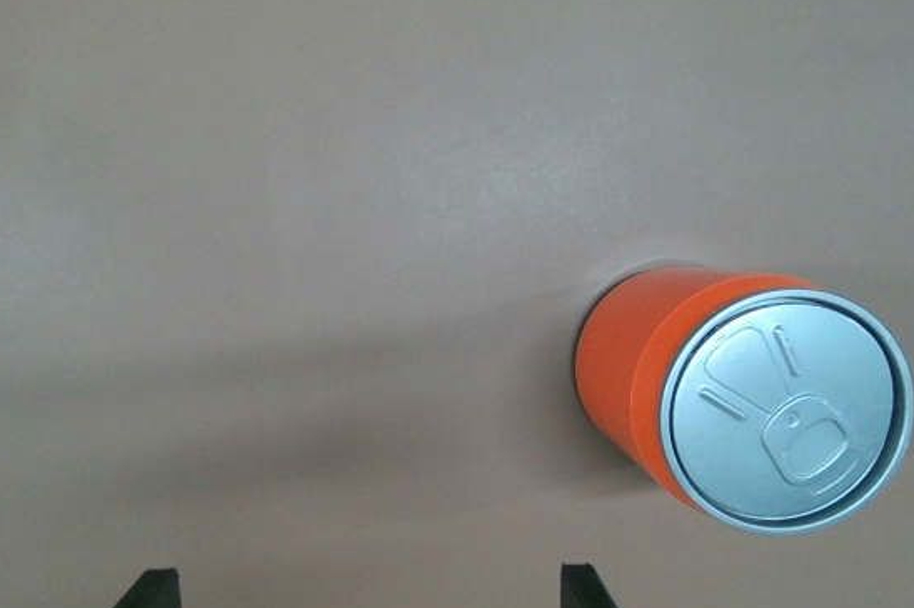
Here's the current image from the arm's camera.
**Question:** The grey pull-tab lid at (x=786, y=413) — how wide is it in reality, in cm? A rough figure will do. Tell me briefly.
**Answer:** Measured across, the grey pull-tab lid at (x=786, y=413) comes to 16 centimeters.

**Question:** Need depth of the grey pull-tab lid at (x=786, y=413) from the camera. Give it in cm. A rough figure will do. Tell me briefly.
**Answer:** The grey pull-tab lid at (x=786, y=413) lies at roughly 42 centimeters from the camera.

